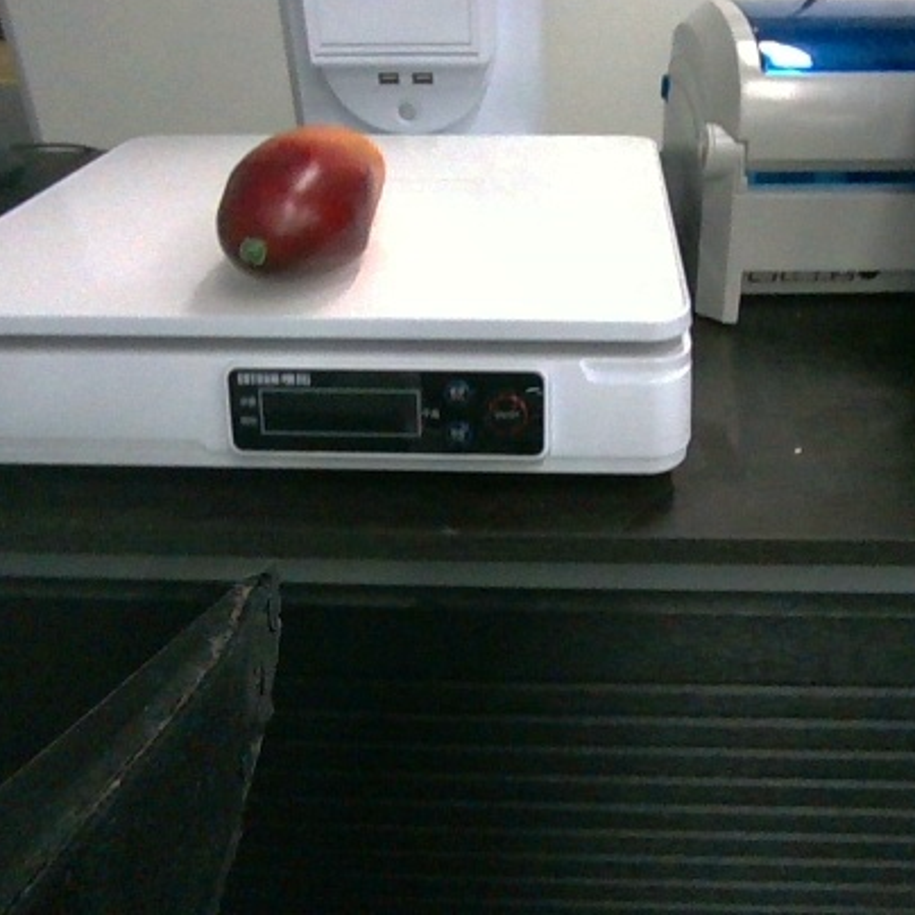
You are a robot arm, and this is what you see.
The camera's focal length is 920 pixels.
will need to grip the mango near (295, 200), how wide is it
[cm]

Somewhere near 6.6 cm.

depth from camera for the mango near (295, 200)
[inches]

That's 14.4 in.

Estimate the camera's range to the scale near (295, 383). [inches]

Depth: 14.9 in.

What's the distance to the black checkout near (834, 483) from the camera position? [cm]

Looks like 42.2 cm.

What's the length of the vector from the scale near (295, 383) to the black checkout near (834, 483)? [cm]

It's about 24.5 cm.

